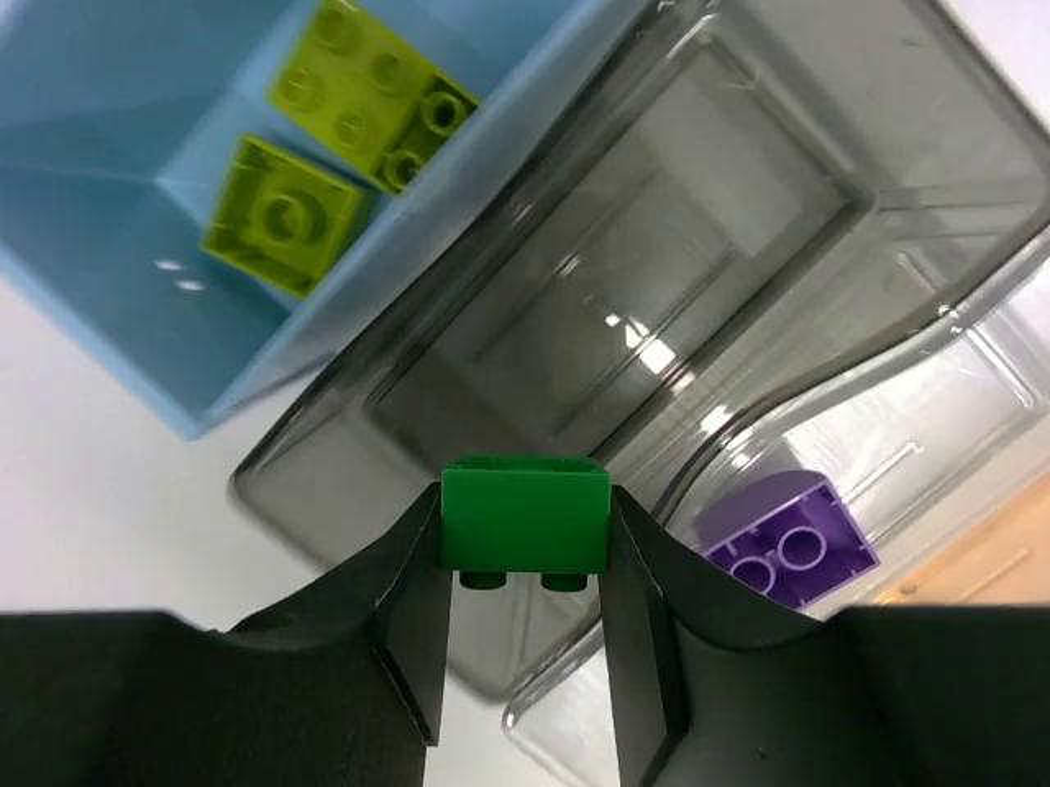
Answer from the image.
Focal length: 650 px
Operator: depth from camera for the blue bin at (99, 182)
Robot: The camera sees the blue bin at (99, 182) at a depth of 15.9 cm.
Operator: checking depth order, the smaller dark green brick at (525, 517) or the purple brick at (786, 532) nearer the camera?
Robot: Between the smaller dark green brick at (525, 517) and the purple brick at (786, 532), the one that comes first in depth is the smaller dark green brick.
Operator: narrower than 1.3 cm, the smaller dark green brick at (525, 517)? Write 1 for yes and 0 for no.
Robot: 0
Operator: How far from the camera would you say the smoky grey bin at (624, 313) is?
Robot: The camera sees the smoky grey bin at (624, 313) at a depth of 18.8 cm.
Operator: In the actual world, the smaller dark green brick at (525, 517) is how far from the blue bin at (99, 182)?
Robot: As the crow flies, the smaller dark green brick at (525, 517) to the blue bin at (99, 182) is 13.7 cm.
